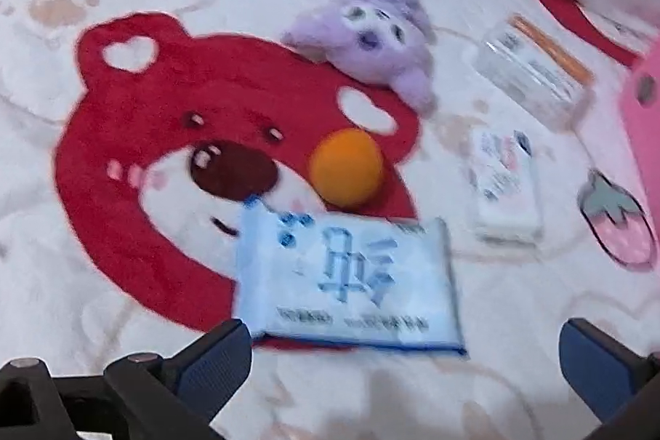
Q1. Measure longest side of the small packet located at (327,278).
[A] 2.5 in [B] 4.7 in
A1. B

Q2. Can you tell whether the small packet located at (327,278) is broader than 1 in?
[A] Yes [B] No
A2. A

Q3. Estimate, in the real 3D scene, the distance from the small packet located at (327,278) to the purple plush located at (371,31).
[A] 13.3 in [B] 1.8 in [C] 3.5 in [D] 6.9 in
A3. D

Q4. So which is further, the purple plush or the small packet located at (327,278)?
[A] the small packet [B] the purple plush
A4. B

